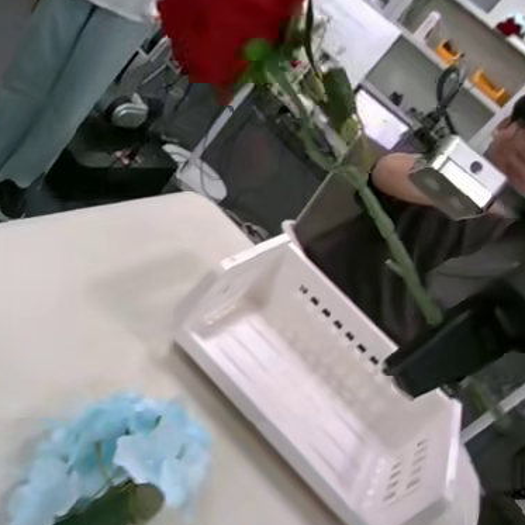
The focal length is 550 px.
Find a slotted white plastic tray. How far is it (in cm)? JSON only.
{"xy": [318, 382], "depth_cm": 82.5}
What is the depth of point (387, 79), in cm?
489.9
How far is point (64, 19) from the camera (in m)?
1.563
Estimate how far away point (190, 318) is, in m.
0.659
